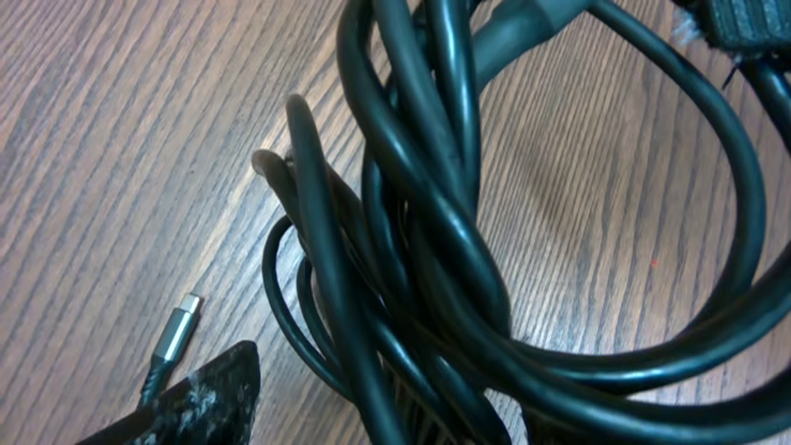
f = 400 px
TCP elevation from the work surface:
8.3 centimeters.
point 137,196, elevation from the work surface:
0.0 centimeters.
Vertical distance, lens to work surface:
18.4 centimeters.
